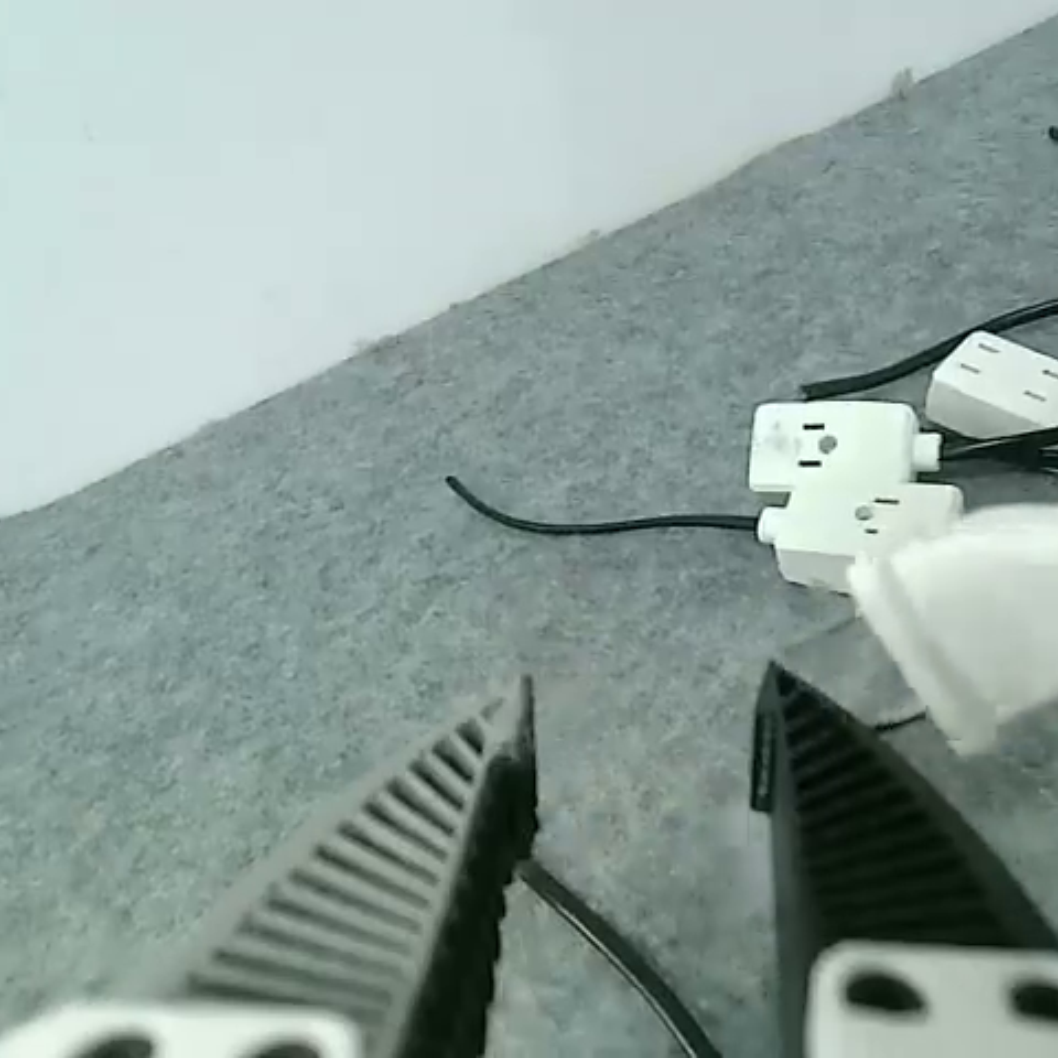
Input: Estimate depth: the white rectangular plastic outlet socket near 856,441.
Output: 29.5 cm.
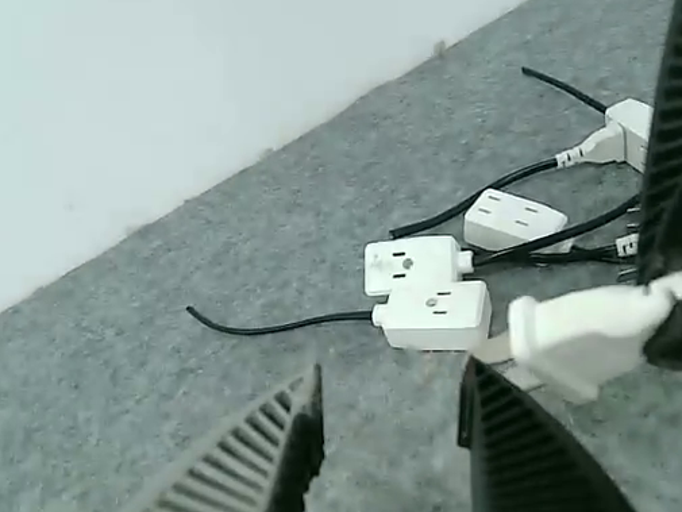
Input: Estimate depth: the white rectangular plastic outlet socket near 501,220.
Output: 31.5 cm.
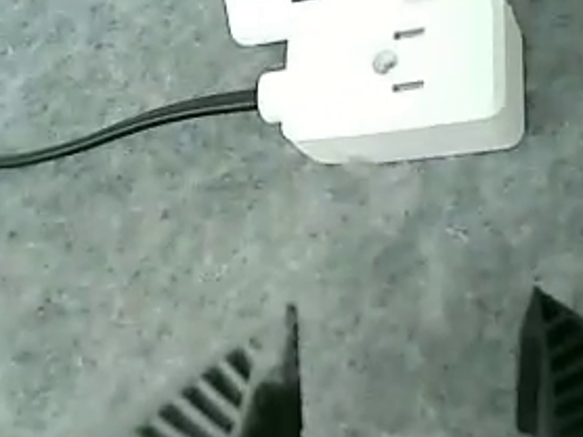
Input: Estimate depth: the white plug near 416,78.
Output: 19.4 cm.
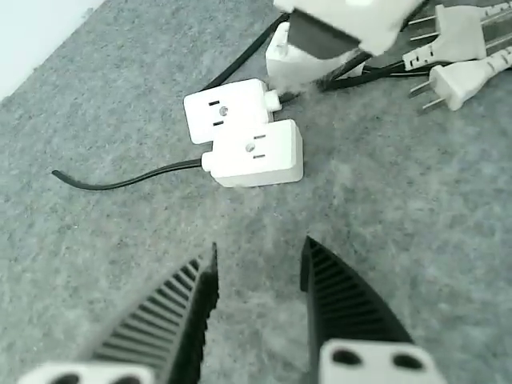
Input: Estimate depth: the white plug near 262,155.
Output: 19.4 cm.
